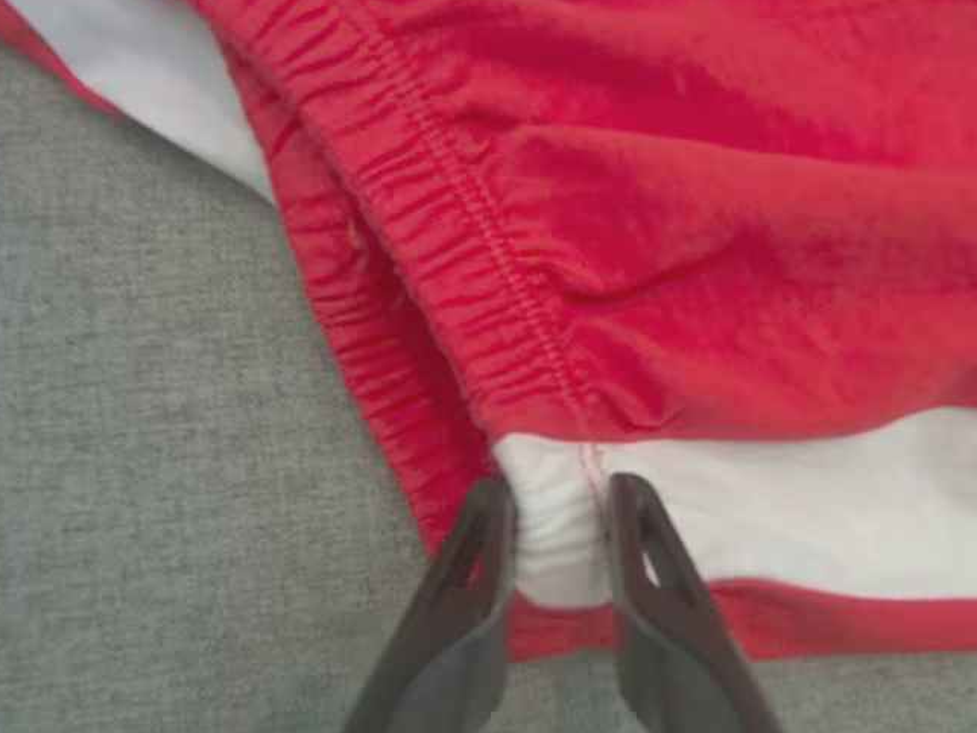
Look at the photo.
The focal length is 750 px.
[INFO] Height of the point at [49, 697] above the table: 0.000 m
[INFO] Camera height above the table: 0.126 m
